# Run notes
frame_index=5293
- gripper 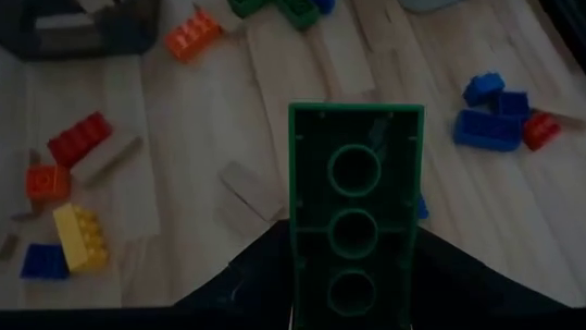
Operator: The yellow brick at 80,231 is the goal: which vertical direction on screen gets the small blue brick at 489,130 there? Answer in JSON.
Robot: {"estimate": "down"}
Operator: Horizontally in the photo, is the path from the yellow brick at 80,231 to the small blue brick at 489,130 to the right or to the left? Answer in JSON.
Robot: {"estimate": "right"}
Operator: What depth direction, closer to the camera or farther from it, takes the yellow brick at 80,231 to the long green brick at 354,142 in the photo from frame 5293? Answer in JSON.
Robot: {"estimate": "closer"}
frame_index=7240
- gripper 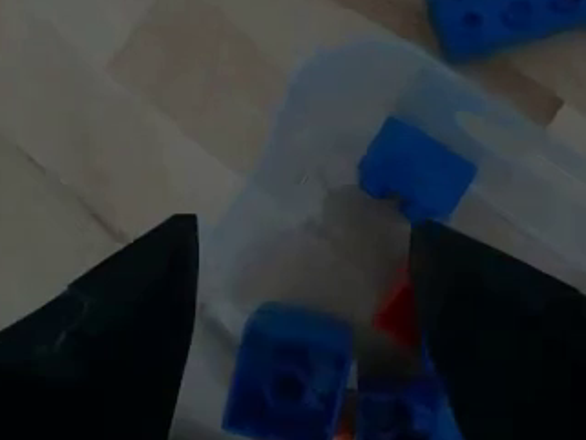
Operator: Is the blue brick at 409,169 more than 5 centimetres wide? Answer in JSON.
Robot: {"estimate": false}
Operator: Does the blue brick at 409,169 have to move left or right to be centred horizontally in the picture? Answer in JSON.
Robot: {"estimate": "left"}
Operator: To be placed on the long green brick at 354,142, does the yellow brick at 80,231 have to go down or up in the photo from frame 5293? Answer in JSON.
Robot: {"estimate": "up"}
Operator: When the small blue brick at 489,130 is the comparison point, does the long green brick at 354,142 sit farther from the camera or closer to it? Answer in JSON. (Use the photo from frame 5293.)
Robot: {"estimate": "closer"}
